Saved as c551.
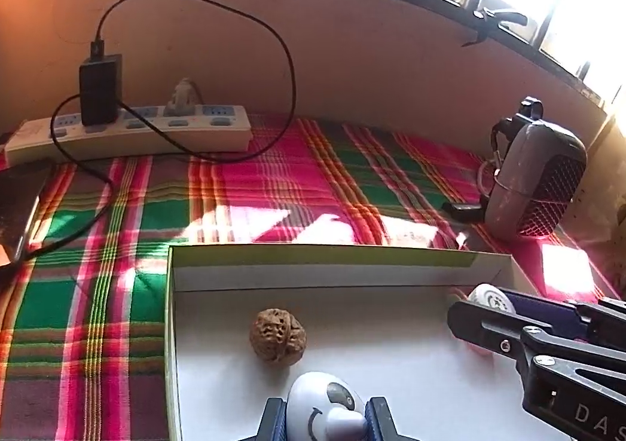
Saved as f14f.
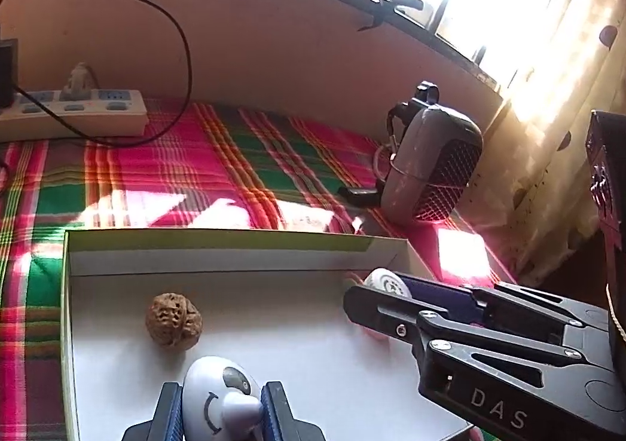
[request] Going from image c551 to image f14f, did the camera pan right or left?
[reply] right
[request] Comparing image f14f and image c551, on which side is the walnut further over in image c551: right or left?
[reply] right
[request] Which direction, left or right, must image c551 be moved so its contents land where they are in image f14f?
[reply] left
